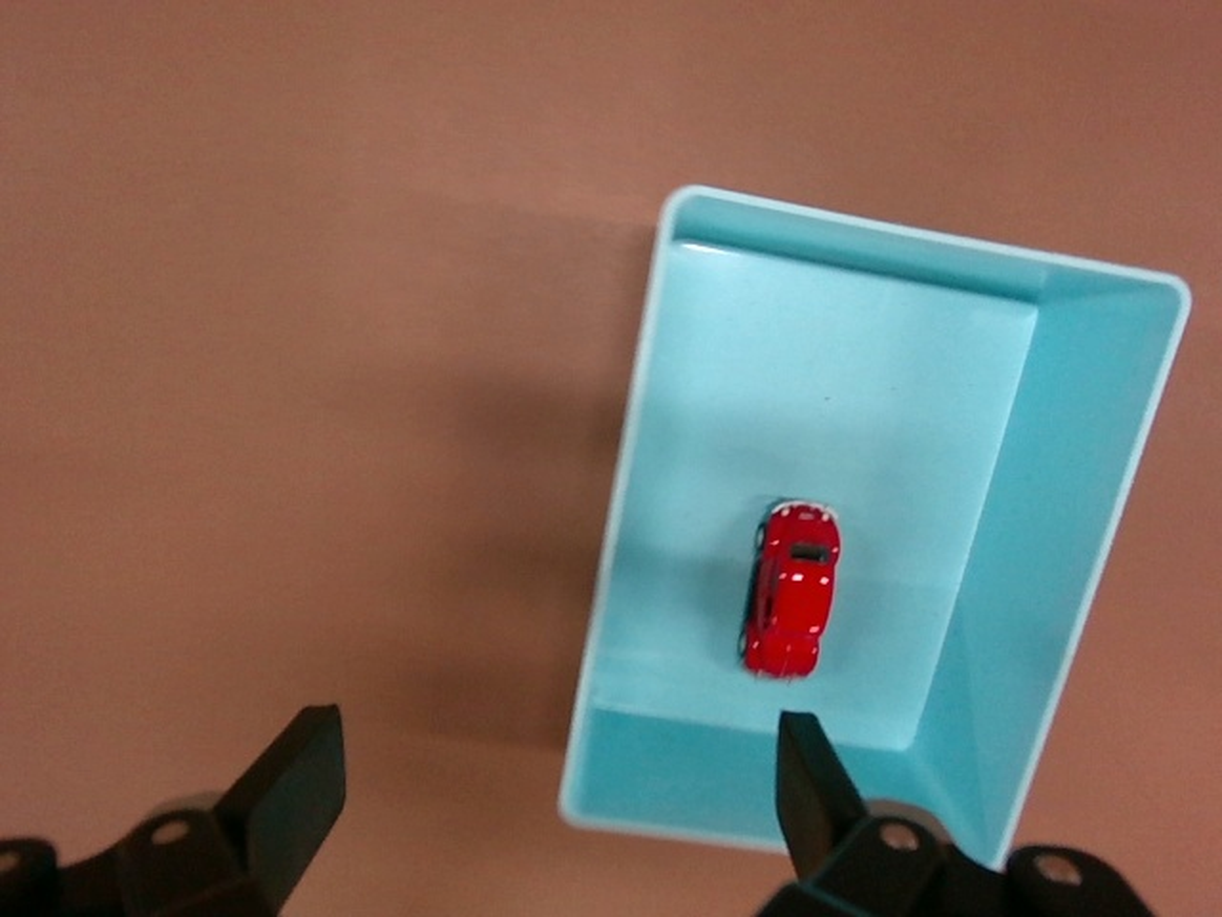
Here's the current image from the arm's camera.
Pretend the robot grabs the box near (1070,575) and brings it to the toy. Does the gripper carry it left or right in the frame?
left
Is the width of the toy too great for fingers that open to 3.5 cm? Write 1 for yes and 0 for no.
1
